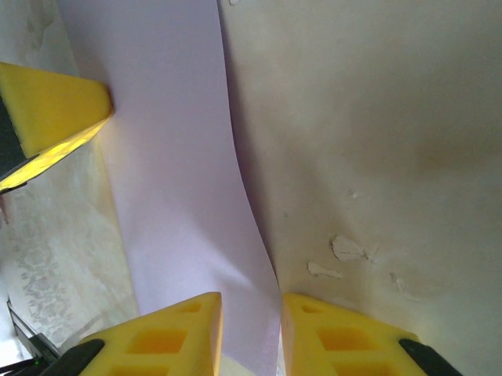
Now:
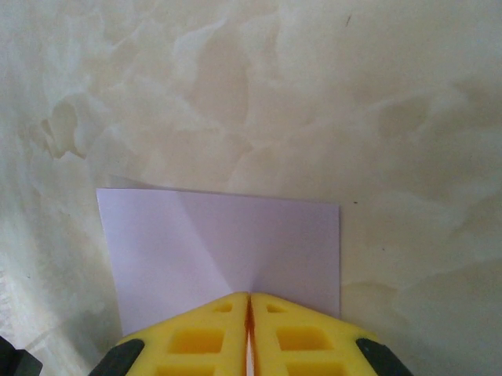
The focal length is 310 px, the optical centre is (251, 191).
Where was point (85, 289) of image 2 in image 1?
[79, 157]
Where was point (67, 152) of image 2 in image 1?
[44, 31]
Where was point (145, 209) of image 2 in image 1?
[91, 12]
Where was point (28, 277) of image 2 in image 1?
[50, 201]
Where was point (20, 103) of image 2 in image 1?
[14, 28]
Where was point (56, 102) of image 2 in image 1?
out of view
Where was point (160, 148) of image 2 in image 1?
out of view
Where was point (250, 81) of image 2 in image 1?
out of view
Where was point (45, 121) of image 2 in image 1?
[29, 22]
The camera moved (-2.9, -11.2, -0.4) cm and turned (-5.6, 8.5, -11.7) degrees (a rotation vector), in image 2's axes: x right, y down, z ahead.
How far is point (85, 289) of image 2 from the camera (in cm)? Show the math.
In image 1: (79, 157)
Lens distortion: small
Corrected for the turn = (79, 157) rotated by (5.6, -8.5, 11.7) degrees = (24, 77)
Parallax in y = 77 - 289 = -212 px
Pixels from centre = 77 - 191 = -114 px
Depth = (focal length * move down - pixels from centre * move ahead) / parallax = (310 * (-11.2) - (-114) * (-0.4)) / (-212) = (-3472 - 45.6) / (-212) = -3517.6 / (-212) = 16.6 cm
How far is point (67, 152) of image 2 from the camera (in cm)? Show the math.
In image 1: (44, 31)
Lens distortion: small
Corrected for the turn = (44, 31) rotated by (5.6, -8.5, 11.7) degrees = (1, -84)
Parallax in y = -84 - 152 = -236 px
Pixels from centre = -84 - 191 = -275 px
Depth = (focal length * move down - pixels from centre * move ahead) / parallax = (310 * (-11.2) - (-275) * (-0.4)) / (-236) = (-3472 - 110) / (-236) = -3582 / (-236) = 15.2 cm
